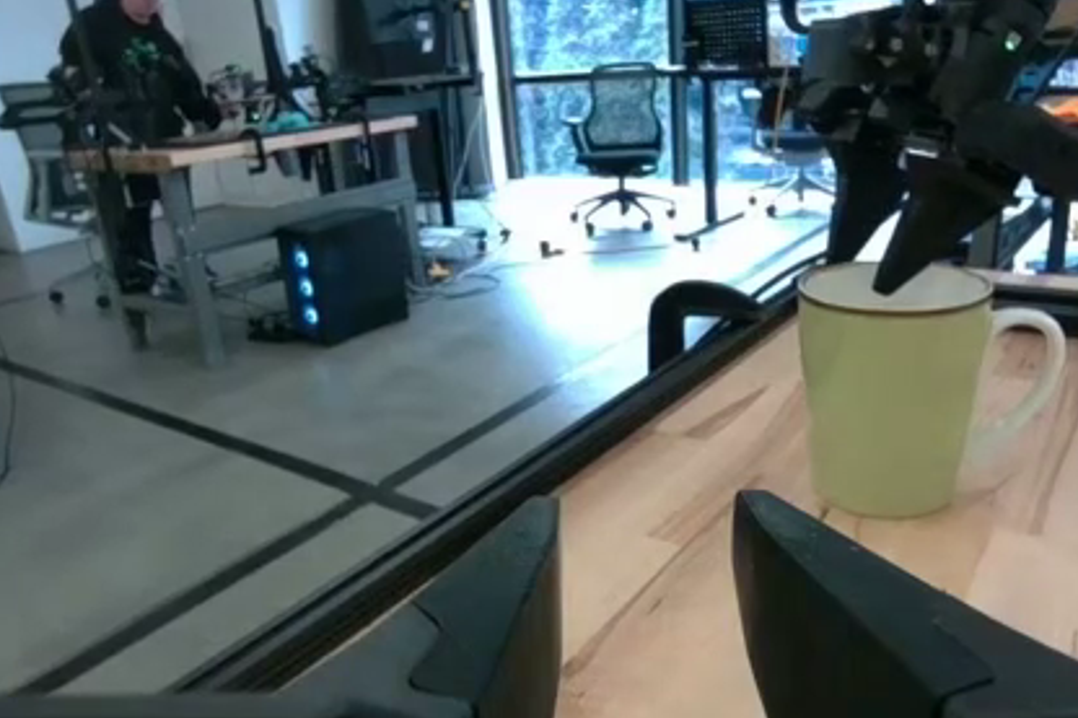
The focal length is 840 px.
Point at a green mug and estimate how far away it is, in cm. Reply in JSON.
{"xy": [895, 348], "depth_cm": 39.9}
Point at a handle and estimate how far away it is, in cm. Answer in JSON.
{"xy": [998, 439], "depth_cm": 48.8}
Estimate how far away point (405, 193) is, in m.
3.696
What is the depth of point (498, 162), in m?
5.758
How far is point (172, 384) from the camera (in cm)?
313.0
